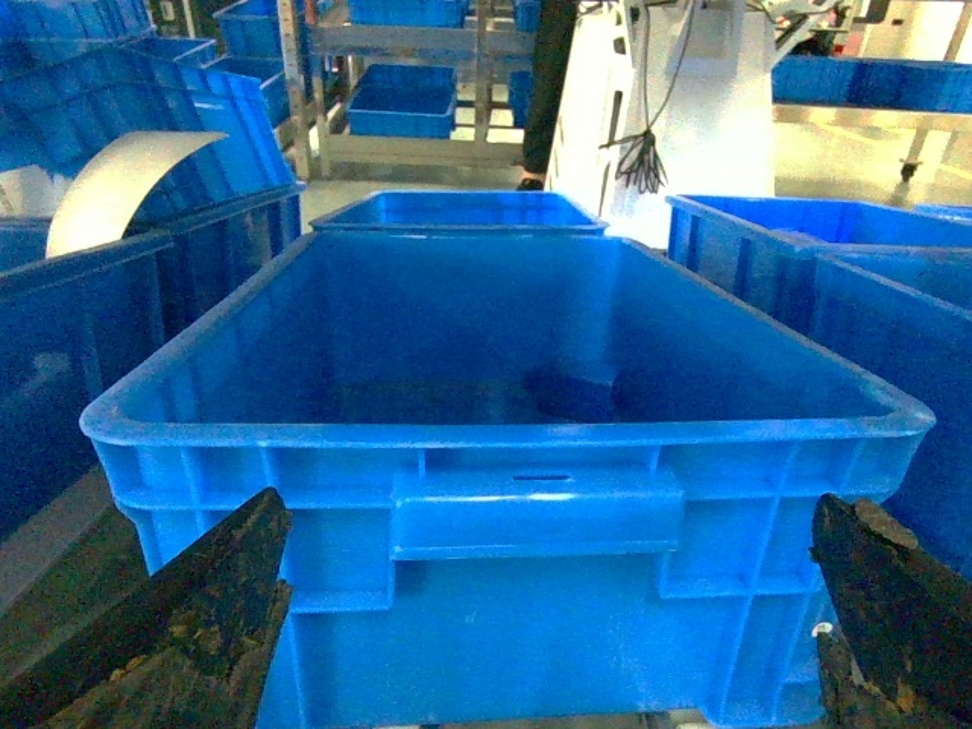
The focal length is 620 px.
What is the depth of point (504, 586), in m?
0.245
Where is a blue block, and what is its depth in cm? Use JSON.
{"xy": [497, 561], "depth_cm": 23.8}
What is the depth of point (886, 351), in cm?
46.2
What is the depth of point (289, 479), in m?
0.211
